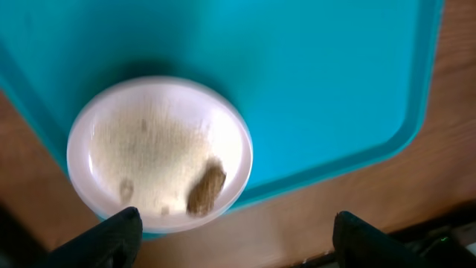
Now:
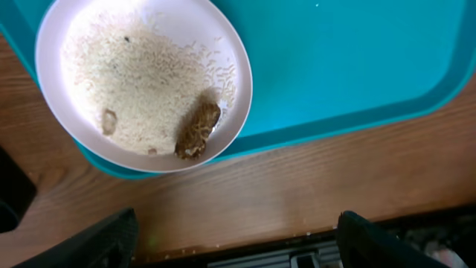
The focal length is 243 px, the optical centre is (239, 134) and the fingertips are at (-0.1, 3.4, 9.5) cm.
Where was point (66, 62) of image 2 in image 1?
[91, 149]
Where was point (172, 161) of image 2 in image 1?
[184, 220]
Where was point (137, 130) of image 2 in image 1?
[152, 198]
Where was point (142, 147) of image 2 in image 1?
[156, 211]
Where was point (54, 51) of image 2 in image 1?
[82, 142]
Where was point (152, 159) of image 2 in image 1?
[165, 220]
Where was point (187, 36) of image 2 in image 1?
[195, 120]
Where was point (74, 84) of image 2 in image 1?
[97, 165]
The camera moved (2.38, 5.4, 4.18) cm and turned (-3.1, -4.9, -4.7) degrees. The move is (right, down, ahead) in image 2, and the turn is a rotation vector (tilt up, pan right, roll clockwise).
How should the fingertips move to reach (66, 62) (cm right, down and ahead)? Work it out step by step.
Match in image 1: (91, 149)
Lens distortion: small
Corrected for the turn = (91, 149) rotated by (3.1, 4.9, 4.7) degrees = (118, 125)
Shift in y = 125 - 62 = 63 px
Pixels from centre = 125 - 134 = -9 px
Depth = (focal length × move down - pixels from centre × move ahead) / shift = (243 × 5.4 - (-9) × 4.18) / 63 = (1312.2 - (-37.62)) / 63 = 1349.82 / 63 = 21.4 cm
Right of the camera ≈ -15.5 cm
Down from the camera ≈ -6.4 cm
Offset = (right, down, depth) - fingertips = (-15.5, -6.4, 21.4) - (-0.1, 3.4, 9.5) = (-15.4, -9.8, 11.9) cm
Between the fingers? no
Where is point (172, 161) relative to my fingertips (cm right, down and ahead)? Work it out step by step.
Match in image 1: (184, 220)
Lens distortion: small
Corrected for the turn = (184, 220) rotated by (3.1, 4.9, 4.7) degrees = (200, 200)
Shift in y = 200 - 161 = 39 px
Pixels from centre = 200 - 134 = 66 px
Depth = (focal length × move down - pixels from centre × move ahead) / shift = (243 × 5.4 - 66 × 4.18) / 39 = (1312.2 - 275.88) / 39 = 1036.32 / 39 = 26.6 cm
Right of the camera = (x - centre x) × depth / focal length = (172 - 239) × 26.6 / 243 = -7.3 cm
Down from the camera = (y - centre y) × depth / focal length = (161 - 134) × 26.6 / 243 = 3.0 cm
Offset = (right, down, depth) - fingertips = (-7.3, 3.0, 26.6) - (-0.1, 3.4, 9.5) = (-7.2, -0.4, 17.1) cm
Between the fingers? no
